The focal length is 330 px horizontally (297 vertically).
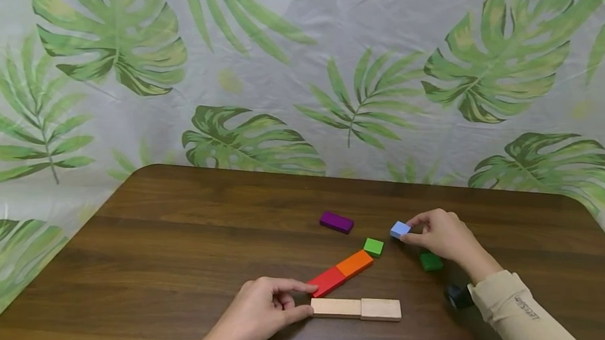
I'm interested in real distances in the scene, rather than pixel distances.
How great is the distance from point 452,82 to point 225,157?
0.496m

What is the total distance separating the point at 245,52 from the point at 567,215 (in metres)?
0.732

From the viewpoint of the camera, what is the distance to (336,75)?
1.765ft

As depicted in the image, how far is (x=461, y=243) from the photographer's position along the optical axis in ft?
1.517

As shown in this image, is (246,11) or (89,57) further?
(89,57)

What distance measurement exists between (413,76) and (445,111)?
103 millimetres

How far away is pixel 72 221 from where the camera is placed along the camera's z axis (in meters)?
0.618

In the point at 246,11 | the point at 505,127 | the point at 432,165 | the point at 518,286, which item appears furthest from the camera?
the point at 432,165

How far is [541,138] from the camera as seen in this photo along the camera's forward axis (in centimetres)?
57.2

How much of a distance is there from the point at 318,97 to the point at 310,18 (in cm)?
14.9

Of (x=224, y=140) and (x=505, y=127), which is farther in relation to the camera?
(x=224, y=140)

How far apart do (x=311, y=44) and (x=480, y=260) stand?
43.0cm

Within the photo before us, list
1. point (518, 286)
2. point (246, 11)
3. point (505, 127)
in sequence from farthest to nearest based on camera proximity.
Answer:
point (505, 127) > point (246, 11) > point (518, 286)

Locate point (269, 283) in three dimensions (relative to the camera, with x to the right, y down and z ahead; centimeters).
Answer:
(-4.2, 17.0, 47.0)

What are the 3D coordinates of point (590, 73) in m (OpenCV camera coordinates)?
(0.460, -0.171, 0.463)

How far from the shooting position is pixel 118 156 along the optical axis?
0.721 meters

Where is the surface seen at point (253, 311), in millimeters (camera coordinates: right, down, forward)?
(-59, 196, 439)

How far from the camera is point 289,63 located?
541mm

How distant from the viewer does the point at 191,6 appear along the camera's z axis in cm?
51.7

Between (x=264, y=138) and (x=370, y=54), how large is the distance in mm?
289

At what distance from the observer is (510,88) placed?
0.516 meters

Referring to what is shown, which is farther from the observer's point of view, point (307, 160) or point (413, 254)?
point (307, 160)

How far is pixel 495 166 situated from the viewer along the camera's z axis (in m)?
0.648
